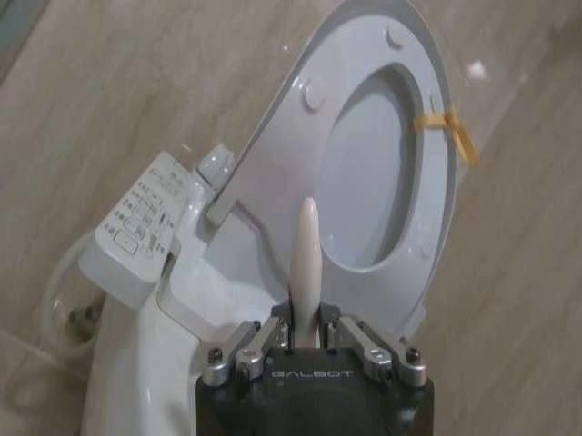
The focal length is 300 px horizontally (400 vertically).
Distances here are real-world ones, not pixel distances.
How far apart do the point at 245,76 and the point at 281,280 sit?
43.4 centimetres

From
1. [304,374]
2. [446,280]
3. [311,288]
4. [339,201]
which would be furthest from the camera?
[446,280]

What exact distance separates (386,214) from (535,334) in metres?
0.414

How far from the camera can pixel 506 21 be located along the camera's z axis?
0.934 metres

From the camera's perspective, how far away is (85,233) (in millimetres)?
663

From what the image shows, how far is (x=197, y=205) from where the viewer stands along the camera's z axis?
439mm

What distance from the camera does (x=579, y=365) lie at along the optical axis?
22.45 inches

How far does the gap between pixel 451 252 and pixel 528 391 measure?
355mm

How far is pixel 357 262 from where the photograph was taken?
22.56 inches

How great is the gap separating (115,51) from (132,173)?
19.8 centimetres

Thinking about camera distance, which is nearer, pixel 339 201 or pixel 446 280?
pixel 339 201

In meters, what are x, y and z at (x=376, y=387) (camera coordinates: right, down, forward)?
(0.034, 0.051, 0.119)

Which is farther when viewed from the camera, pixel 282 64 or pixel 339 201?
pixel 282 64

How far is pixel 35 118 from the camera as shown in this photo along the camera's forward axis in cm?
60.1

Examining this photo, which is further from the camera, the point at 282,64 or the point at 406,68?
the point at 282,64

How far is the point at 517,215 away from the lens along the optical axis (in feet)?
2.622

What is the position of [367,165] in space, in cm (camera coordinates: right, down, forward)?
(14.6, -8.0, 57.0)

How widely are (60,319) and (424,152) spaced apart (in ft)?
2.758

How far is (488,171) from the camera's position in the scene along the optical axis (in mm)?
937

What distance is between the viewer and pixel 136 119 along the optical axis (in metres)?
0.667

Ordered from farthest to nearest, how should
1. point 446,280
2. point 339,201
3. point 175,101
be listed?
1. point 446,280
2. point 175,101
3. point 339,201

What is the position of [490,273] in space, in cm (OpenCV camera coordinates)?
(53.5, 10.7, 78.3)

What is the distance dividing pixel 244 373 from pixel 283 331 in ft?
0.160
